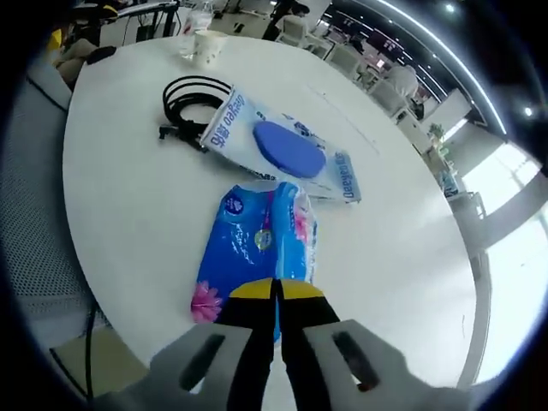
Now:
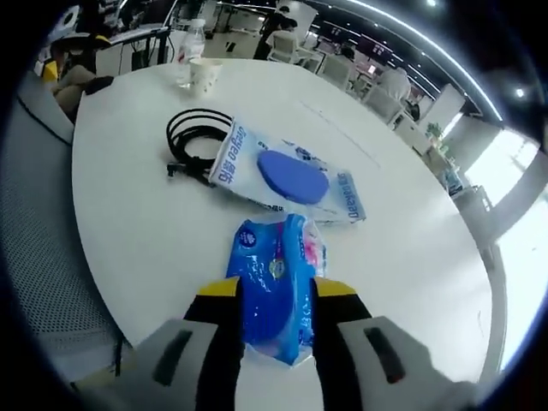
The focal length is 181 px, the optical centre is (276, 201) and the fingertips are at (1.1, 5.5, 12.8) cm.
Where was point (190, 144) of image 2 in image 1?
[186, 110]
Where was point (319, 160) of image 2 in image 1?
[318, 137]
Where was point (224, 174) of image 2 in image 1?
[217, 138]
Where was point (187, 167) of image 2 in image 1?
[180, 130]
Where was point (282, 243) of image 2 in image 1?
[270, 213]
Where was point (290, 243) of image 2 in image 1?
[280, 212]
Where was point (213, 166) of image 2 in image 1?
[206, 129]
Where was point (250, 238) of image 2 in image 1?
[237, 205]
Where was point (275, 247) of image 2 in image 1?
[263, 217]
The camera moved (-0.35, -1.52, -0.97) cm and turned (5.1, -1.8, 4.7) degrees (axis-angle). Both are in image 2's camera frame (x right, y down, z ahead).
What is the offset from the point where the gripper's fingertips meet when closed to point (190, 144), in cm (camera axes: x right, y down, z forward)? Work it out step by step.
In image 1: (186, 110)
Lens distortion: too large to triangulate
Depth ≈ 23.5 cm
Right of the camera ≈ -12.7 cm
Down from the camera ≈ -8.3 cm
Offset = (right, down, depth) - fingertips = (-12.7, -8.3, 23.5) - (1.1, 5.5, 12.8) = (-13.8, -13.8, 10.7) cm
If I closed now, would that point be between the fingertips? no
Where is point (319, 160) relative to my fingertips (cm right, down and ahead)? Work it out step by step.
In image 1: (318, 137)
Lens distortion: small
Without the rotation = (318, 137) rotated by (-5.1, 1.8, -4.7) degrees = (318, 151)
Parallax in y = 151 - 160 = -9 px, too small to triangulate
Depth ≈ 28.9 cm
Right of the camera ≈ 7.1 cm
Down from the camera ≈ -6.8 cm
Offset = (right, down, depth) - fingertips = (7.1, -6.8, 28.9) - (1.1, 5.5, 12.8) = (6.0, -12.3, 16.1) cm
If I closed now, would that point be between the fingertips? no
